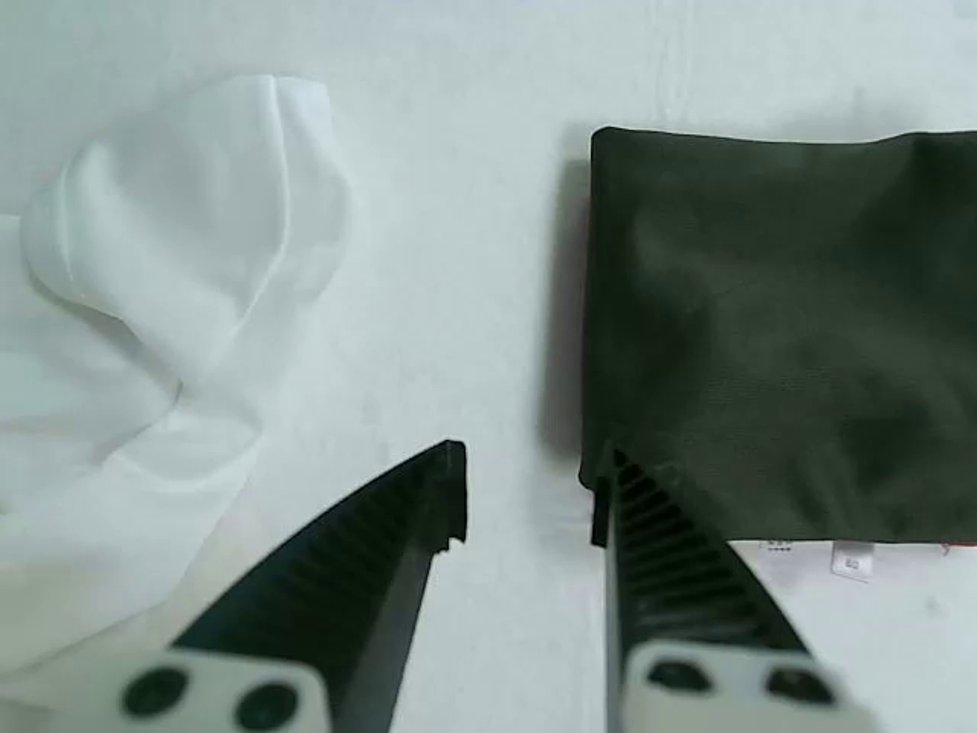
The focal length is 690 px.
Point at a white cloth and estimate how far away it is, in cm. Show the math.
Location: (164, 274)
Endpoints: (174, 103), (174, 585)
Size in the image = 585 − 103 = 482 px
True size ≈ 19.1 cm
Distance from the camera = focal length × true size ÷ size in the image = 690 × 19.1 ÷ 482 = 27.3 cm
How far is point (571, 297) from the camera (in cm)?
28.0
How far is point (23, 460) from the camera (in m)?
0.269
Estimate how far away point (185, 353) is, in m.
0.273
